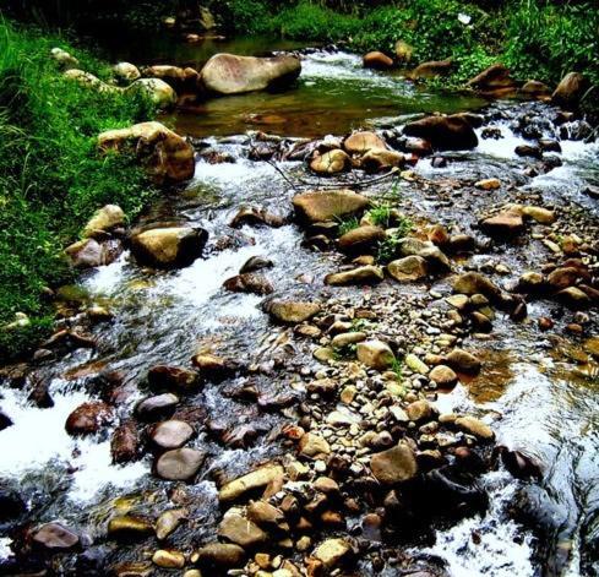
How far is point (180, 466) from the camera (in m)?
2.97
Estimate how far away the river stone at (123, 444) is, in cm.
311.1
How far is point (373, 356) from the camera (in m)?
3.58
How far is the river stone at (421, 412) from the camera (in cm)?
317.0
